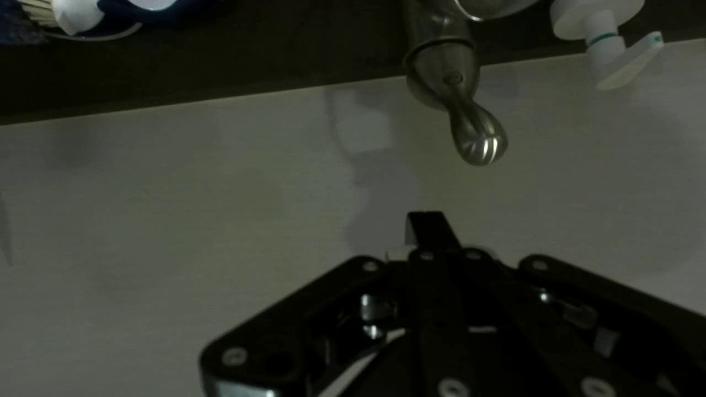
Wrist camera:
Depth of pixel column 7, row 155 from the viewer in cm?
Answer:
Maybe 39.5 cm.
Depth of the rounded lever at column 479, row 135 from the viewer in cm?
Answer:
Maybe 24.4 cm.
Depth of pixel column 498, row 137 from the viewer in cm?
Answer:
Maybe 24.6 cm.
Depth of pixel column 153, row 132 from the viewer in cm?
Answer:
Maybe 39.7 cm.
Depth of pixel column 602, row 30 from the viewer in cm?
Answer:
Maybe 28.6 cm.
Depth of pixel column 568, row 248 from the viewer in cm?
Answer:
Maybe 39.0 cm.
